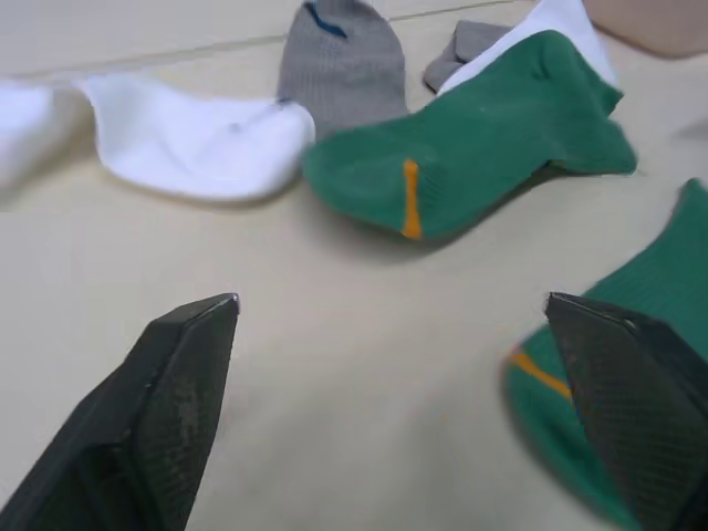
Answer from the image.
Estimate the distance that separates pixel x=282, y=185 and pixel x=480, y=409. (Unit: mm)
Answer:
About 138 millimeters.
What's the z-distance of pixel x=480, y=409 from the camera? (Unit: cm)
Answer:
About 15.2 centimeters.
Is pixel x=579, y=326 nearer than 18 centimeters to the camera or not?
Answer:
Yep.
